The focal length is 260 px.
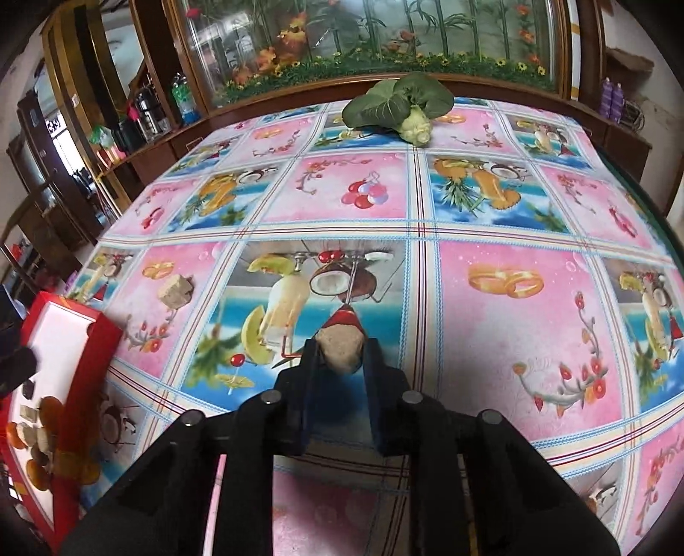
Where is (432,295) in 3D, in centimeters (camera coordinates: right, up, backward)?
(5.3, -0.8, -14.3)

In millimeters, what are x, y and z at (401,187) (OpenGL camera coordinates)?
(55, 83, -216)

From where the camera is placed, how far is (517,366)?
10.6 cm

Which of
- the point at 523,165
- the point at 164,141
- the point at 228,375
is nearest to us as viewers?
the point at 228,375

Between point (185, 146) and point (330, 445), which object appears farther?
point (185, 146)

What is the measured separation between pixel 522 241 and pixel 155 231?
376mm

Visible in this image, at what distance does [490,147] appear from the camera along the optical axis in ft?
0.833

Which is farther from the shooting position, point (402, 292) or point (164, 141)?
point (164, 141)

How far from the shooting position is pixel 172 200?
1.012 ft

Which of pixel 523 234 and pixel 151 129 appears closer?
pixel 523 234

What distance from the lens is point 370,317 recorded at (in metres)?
0.142

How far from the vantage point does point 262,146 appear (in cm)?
35.6

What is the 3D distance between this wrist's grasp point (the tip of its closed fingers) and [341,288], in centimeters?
4.4

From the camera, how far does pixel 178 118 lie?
41.54 inches

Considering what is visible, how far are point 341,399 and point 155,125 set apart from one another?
1.888 metres

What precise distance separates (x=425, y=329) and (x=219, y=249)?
172 millimetres

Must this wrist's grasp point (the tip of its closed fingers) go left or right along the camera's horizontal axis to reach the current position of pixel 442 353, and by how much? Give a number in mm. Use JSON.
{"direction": "right", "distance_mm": 50}

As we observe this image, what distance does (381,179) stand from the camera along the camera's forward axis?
23.0cm

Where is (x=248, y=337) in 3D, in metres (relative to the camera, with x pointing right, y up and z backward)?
(-0.053, -0.033, -0.147)

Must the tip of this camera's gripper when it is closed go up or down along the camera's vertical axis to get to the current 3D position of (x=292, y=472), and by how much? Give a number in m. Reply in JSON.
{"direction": "down", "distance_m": 0.050}

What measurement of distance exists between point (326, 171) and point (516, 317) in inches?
8.71

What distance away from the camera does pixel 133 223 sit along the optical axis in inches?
11.45

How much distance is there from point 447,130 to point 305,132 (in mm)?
211

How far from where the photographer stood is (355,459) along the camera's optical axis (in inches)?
3.81

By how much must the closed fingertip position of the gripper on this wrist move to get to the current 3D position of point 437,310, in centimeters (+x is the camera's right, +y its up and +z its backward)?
(5.3, 2.1, -0.7)

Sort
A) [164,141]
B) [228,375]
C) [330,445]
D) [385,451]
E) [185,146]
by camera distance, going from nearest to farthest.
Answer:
[385,451] < [330,445] < [228,375] < [164,141] < [185,146]
